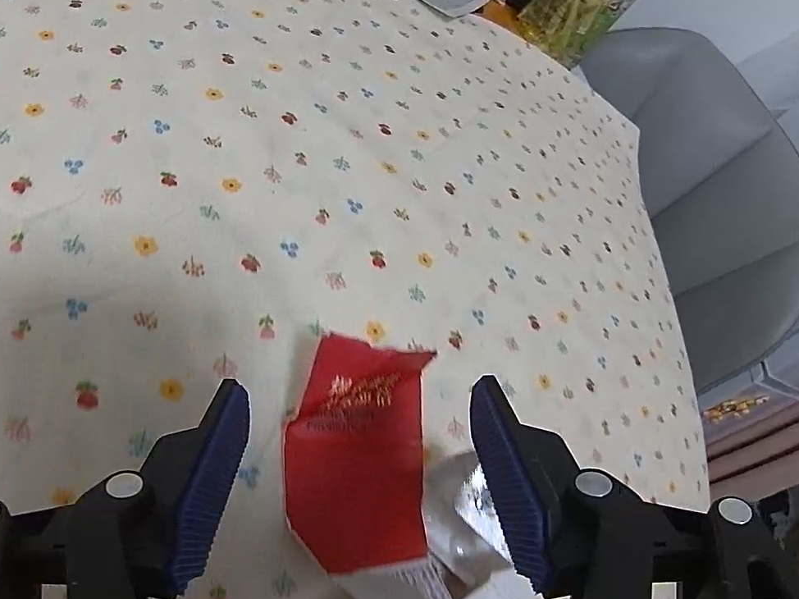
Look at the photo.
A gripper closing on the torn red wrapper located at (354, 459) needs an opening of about 4.3 cm.
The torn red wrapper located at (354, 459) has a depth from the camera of 14.5 cm.
